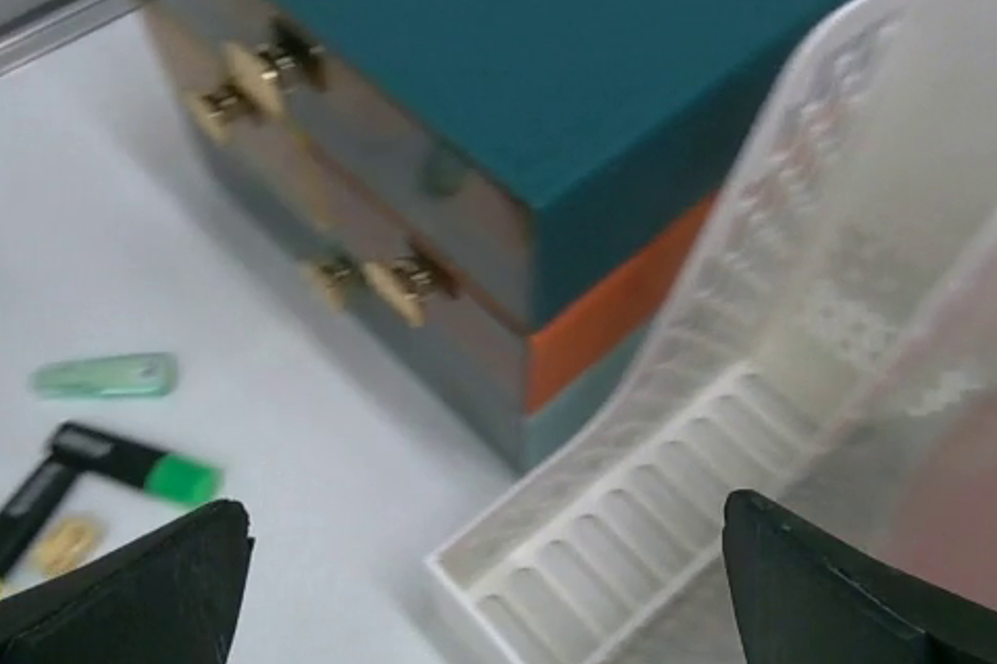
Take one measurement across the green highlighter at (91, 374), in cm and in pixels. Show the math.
Real span ≈ 8.8 cm
Edges: (34, 374), (175, 374)
Span in the image = 175 - 34 = 141 px
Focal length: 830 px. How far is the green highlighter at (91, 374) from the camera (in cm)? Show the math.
Depth = focal length · real span / span in the image = 830 · 8.8 / 141 = 51.8 cm
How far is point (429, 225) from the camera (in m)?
0.35
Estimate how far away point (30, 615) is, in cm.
9.1
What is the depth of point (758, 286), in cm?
41.4
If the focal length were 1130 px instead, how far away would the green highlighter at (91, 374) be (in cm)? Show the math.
Depth = focal length · real span / span in the image = 1130 · 8.8 / 141 = 70.5 cm
